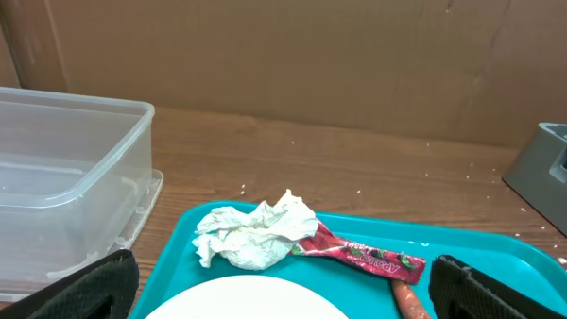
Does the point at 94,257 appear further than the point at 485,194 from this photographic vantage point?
No

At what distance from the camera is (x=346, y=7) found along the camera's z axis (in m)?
0.513

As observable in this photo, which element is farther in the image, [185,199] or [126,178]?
[185,199]

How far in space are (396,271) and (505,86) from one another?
491mm

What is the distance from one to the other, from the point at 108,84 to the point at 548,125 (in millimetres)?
770

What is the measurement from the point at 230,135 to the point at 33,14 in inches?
16.16

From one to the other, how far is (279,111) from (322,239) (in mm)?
357

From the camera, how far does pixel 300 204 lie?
0.288 meters

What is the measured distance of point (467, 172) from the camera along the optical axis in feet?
1.704

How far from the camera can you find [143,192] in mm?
360

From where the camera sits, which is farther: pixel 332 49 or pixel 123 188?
pixel 332 49

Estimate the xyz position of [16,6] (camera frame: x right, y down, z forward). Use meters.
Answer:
(-0.467, -0.269, 0.535)

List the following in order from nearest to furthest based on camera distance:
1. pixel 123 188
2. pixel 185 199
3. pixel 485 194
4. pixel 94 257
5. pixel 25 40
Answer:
pixel 94 257, pixel 123 188, pixel 185 199, pixel 485 194, pixel 25 40

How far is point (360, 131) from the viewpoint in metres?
0.614

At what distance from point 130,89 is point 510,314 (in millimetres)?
666

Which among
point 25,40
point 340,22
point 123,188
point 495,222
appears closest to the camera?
point 123,188

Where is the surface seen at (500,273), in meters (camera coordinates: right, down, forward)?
(0.234, 0.123, 0.327)

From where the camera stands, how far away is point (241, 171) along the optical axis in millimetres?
443

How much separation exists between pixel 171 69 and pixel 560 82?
2.395 ft

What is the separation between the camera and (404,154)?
552 millimetres

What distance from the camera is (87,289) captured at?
0.235 ft

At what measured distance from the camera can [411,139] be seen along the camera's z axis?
0.611m

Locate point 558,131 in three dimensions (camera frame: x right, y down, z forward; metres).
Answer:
(0.431, -0.044, 0.472)
